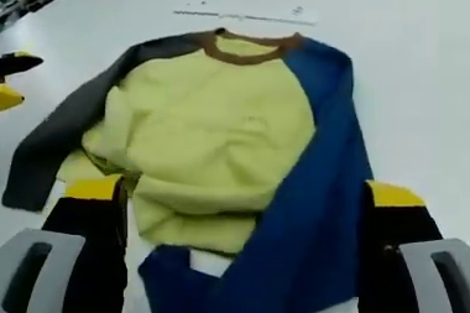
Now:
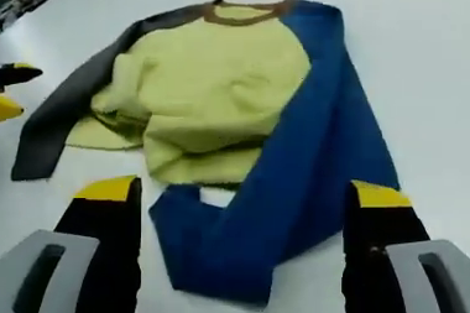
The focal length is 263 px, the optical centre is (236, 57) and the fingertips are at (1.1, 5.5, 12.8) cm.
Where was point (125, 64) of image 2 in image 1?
[118, 101]
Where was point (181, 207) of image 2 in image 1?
[171, 271]
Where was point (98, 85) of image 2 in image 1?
[90, 120]
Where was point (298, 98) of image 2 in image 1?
[298, 162]
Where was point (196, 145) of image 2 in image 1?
[188, 209]
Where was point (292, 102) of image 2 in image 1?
[291, 171]
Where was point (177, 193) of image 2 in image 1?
[167, 256]
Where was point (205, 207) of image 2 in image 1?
[198, 274]
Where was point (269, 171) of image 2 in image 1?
[267, 238]
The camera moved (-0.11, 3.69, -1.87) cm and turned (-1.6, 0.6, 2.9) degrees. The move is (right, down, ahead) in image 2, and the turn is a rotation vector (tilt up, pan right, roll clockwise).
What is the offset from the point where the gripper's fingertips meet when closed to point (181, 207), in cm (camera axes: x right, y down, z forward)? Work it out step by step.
Match in image 1: (171, 271)
Lens distortion: too large to triangulate
Depth by eye ≈ 14.1 cm
Right of the camera ≈ -3.4 cm
Down from the camera ≈ 9.2 cm
Offset = (right, down, depth) − fingertips = (-3.4, 9.2, 14.1) − (1.1, 5.5, 12.8) = (-4.5, 3.7, 1.3) cm
Is that point where the fingertips would close? no
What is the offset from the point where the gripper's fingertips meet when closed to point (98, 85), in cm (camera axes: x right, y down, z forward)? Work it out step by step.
Match in image 1: (90, 120)
Lens distortion: too large to triangulate
Depth by eye ≈ 25.7 cm
Right of the camera ≈ -15.0 cm
Down from the camera ≈ 3.1 cm
Offset = (right, down, depth) − fingertips = (-15.0, 3.1, 25.7) − (1.1, 5.5, 12.8) = (-16.1, -2.4, 12.9) cm
Is that point where the fingertips would close? no
